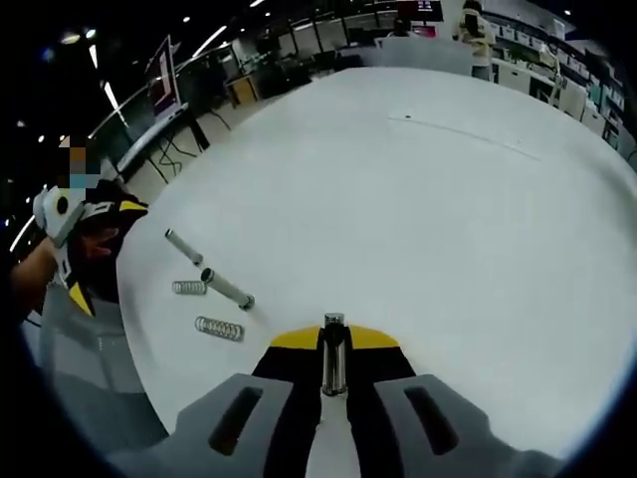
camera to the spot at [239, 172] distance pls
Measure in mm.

approx. 339 mm

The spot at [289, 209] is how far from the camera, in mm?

approx. 242 mm

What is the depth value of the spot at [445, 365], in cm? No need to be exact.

approx. 11 cm

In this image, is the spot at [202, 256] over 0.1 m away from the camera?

yes

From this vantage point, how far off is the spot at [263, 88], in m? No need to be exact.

approx. 3.89 m

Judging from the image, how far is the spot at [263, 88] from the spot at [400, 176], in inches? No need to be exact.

approx. 206 in

